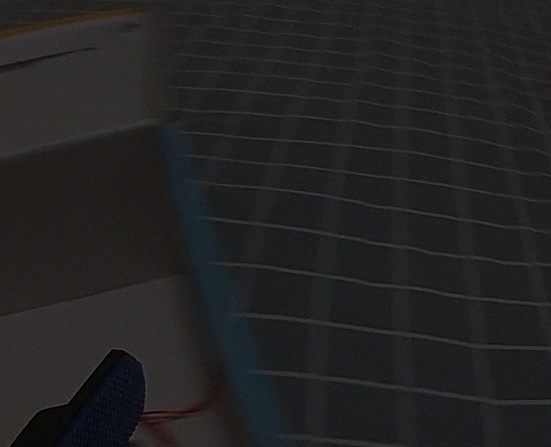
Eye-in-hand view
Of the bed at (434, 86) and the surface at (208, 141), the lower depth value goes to the surface at (208, 141).
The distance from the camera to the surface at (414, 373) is 27.7 centimeters.
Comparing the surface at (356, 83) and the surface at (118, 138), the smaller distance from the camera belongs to the surface at (118, 138).
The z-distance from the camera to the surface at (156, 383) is 27.9 centimeters.
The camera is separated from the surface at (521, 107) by 48.7 centimeters.
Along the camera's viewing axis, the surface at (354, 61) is 54.7 centimeters out.
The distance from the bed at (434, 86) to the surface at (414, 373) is 34.0 centimeters.
